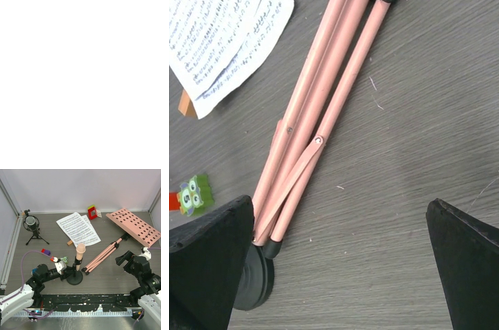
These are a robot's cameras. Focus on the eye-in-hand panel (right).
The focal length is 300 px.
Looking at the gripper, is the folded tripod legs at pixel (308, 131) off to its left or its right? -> left
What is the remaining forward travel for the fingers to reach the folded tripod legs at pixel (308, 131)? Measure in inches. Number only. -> 5.7
